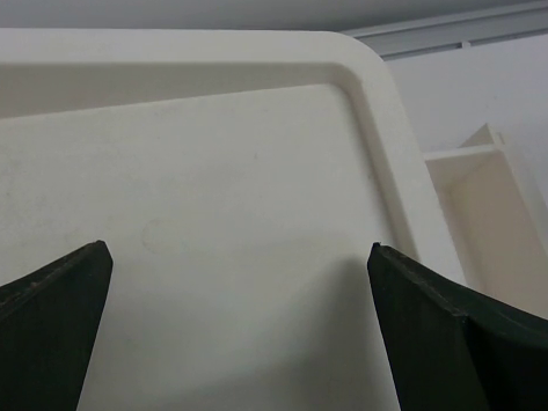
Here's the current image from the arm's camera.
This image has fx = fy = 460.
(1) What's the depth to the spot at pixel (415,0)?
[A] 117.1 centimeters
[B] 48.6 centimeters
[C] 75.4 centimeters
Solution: [B]
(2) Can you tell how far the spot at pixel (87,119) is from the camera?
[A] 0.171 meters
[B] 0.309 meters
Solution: [A]
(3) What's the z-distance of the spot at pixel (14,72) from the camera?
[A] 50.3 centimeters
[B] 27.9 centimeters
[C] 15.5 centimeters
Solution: [C]
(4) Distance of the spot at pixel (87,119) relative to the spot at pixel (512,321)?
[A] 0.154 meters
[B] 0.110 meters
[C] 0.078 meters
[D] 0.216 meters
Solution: [A]
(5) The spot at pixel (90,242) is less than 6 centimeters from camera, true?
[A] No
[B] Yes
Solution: [A]
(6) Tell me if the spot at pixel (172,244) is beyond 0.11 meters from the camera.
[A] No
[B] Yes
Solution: [B]
